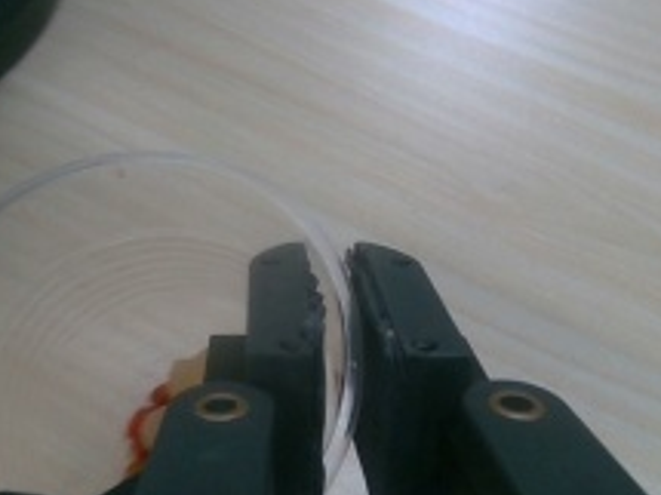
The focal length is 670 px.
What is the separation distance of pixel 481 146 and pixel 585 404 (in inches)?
3.60

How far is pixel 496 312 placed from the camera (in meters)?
0.21

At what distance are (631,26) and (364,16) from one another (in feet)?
0.34

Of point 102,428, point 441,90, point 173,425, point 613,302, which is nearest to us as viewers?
point 173,425

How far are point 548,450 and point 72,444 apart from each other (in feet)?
0.48

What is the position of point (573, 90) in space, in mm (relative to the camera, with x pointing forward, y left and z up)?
(252, -87, 57)

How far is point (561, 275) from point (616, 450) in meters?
0.05

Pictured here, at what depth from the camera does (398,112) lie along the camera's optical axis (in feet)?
0.79

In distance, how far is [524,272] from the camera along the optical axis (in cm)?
21.5

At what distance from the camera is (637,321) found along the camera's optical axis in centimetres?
21.1

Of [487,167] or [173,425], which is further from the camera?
[487,167]

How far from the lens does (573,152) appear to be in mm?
239

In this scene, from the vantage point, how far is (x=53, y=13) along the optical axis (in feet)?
0.81

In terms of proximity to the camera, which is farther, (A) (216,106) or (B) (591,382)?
(A) (216,106)

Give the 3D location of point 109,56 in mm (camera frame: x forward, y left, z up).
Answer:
(240, 82, 70)

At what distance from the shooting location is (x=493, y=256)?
0.710 feet

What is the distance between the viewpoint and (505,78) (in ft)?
0.83
